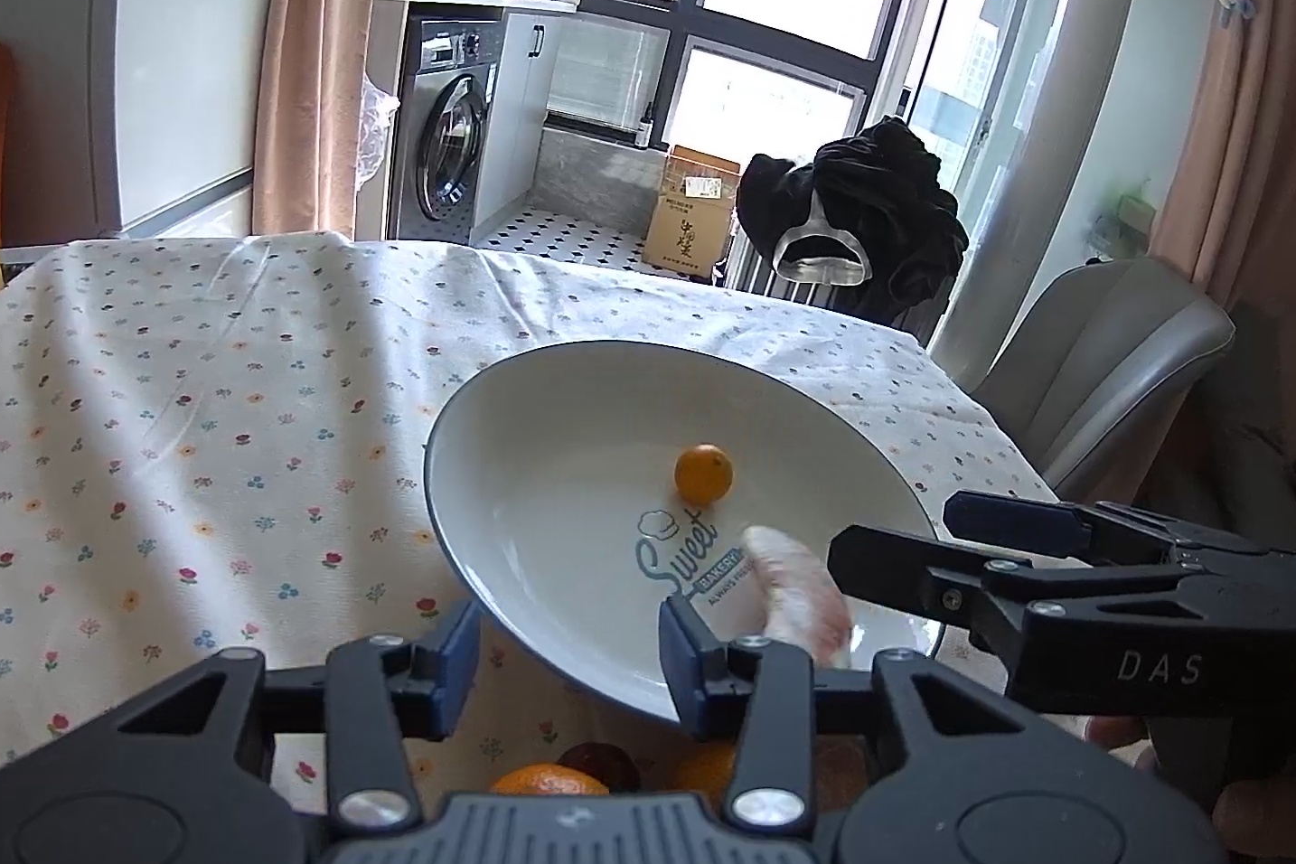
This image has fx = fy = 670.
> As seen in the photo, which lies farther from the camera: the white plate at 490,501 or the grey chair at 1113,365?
The grey chair
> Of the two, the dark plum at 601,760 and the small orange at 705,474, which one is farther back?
The small orange
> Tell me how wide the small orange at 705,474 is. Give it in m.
About 0.026 m
